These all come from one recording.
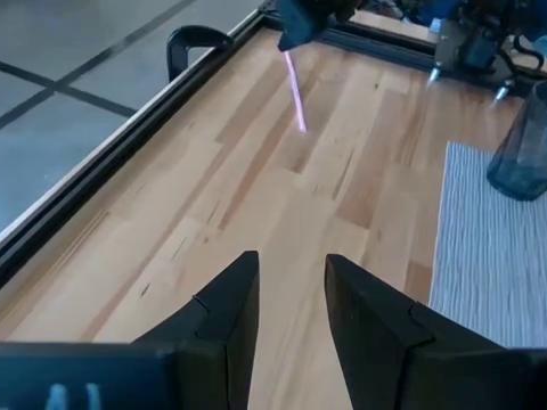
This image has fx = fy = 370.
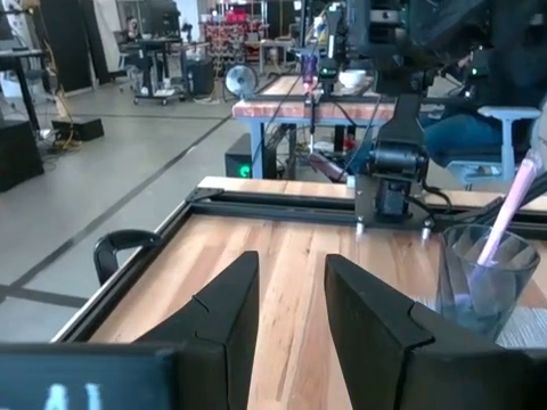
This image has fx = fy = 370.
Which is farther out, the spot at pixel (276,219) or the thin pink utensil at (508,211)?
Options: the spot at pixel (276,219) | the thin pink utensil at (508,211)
the spot at pixel (276,219)
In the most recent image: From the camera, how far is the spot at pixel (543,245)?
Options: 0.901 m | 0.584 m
0.584 m
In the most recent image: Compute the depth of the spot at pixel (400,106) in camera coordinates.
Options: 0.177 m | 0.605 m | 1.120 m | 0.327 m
0.605 m
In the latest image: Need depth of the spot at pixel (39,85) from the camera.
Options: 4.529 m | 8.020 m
4.529 m
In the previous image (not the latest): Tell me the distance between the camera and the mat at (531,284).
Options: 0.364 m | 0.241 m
0.364 m
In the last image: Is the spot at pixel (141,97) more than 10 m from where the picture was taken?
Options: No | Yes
No
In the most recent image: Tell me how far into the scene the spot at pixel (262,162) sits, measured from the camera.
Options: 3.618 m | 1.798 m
1.798 m
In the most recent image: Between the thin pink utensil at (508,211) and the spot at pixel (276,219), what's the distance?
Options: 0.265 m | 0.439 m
0.439 m
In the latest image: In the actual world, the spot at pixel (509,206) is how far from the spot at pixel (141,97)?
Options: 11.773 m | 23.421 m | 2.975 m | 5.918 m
5.918 m
